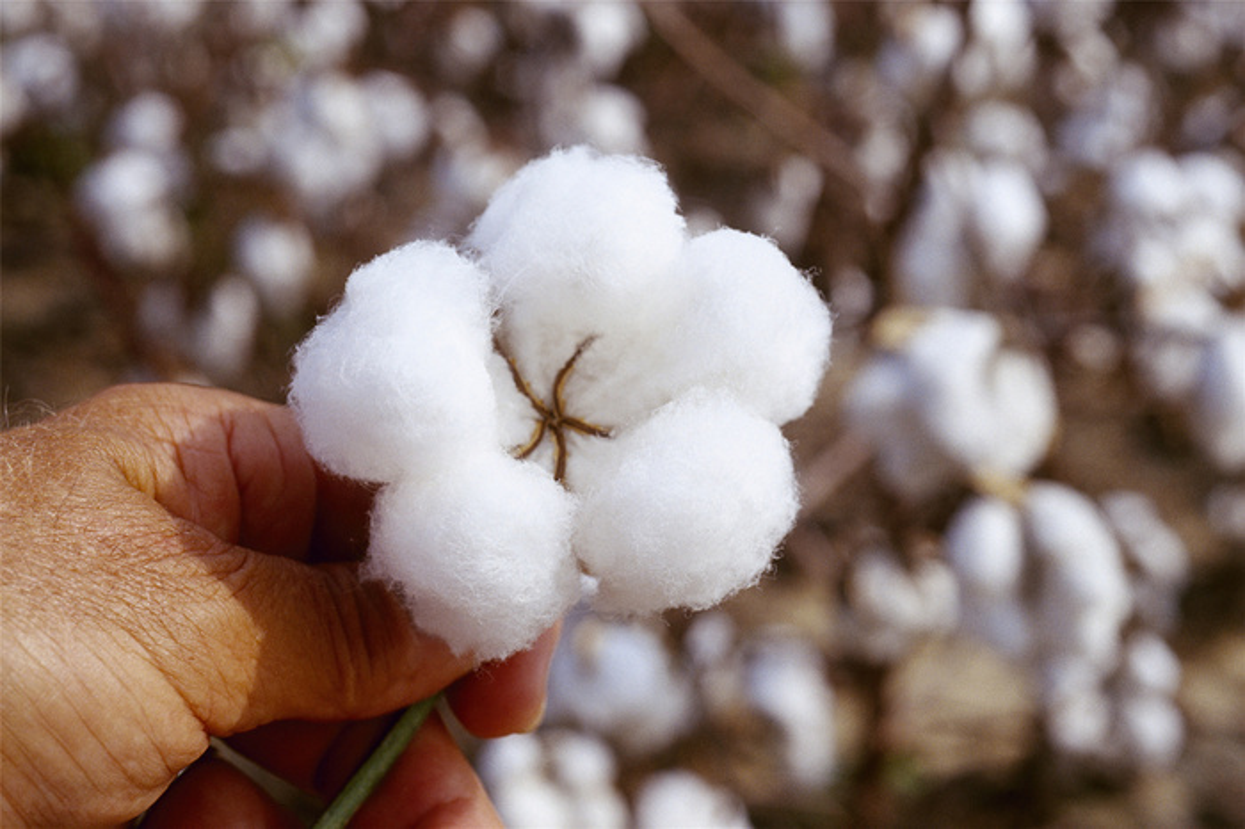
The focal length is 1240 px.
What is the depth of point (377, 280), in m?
0.22
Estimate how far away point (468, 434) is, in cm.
21.2
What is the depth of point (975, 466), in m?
0.42
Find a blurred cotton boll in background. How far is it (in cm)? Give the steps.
Pixel: (950, 402)
Edge pixels: (854, 379), (1053, 426)
Span in the image = √((1053 − 854)² + (426 − 379)²) = 204 px
True span ≈ 7.0 cm
Distance = focal length × true span ÷ span in the image = 1240 × 7.0 ÷ 204 = 42.5 cm
